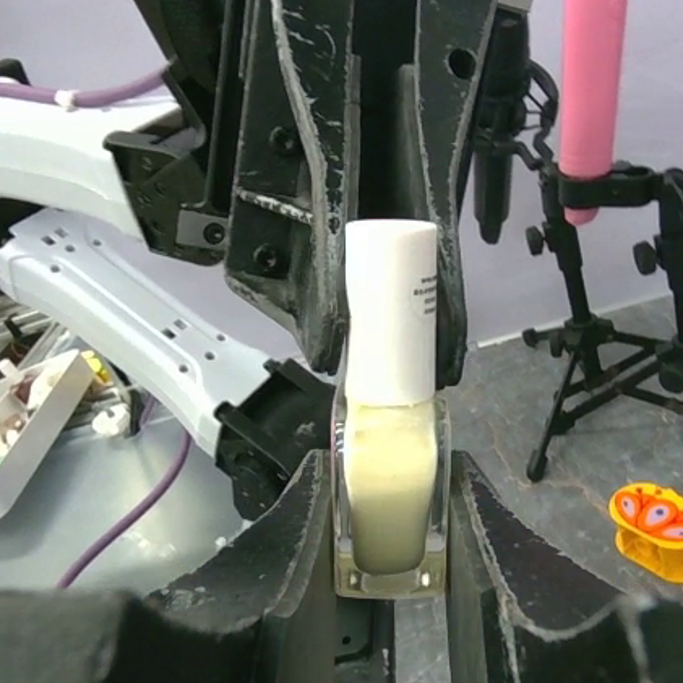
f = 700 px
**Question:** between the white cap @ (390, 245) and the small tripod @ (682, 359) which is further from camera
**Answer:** the small tripod

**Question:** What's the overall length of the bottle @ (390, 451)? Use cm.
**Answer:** 6.7 centimetres

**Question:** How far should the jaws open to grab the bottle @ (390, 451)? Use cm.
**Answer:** 2.0 centimetres

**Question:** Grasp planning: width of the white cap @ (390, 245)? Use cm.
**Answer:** 1.5 centimetres

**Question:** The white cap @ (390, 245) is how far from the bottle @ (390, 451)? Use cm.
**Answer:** 3.5 centimetres

